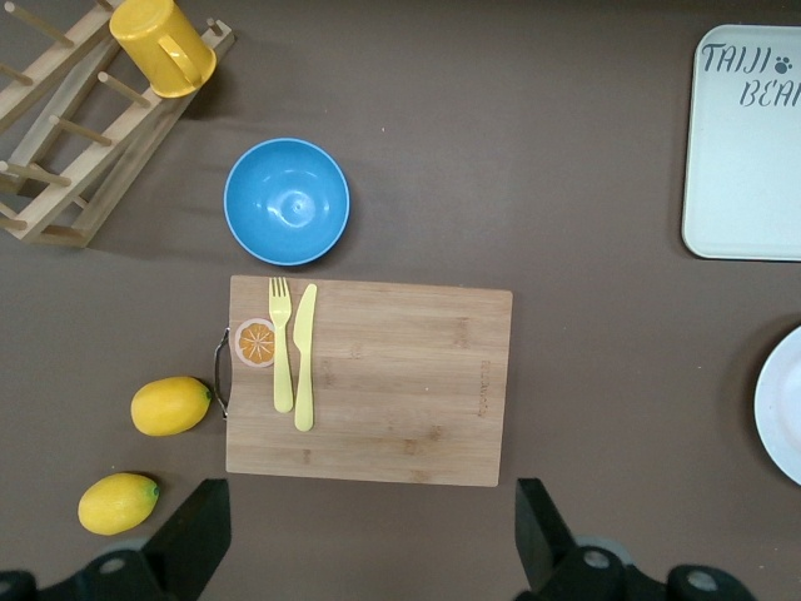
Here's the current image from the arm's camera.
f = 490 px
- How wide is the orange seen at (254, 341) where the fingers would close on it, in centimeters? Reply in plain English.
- The width of the orange seen at (254, 341) is 4.6 centimeters.
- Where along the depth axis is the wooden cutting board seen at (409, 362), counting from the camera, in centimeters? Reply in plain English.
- From where the picture was taken, the wooden cutting board seen at (409, 362) is about 57.1 centimeters away.
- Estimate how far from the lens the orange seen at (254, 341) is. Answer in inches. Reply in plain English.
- Measured from the camera, the orange seen at (254, 341) is 22.2 inches away.
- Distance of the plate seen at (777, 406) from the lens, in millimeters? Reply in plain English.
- From the lens, the plate seen at (777, 406) is about 572 millimeters away.
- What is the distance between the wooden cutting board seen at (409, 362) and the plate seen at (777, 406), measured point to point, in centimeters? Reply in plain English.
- The vector from the wooden cutting board seen at (409, 362) to the plate seen at (777, 406) has a length of 44.1 centimeters.
